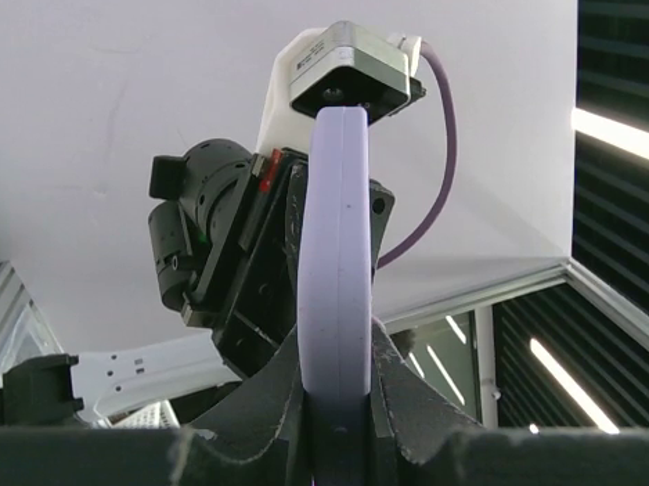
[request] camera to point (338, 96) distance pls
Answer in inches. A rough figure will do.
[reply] 10 inches
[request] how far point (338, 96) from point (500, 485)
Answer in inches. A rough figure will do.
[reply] 9 inches
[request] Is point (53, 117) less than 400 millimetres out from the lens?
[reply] no
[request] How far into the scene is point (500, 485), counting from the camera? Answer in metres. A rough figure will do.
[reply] 0.03 metres
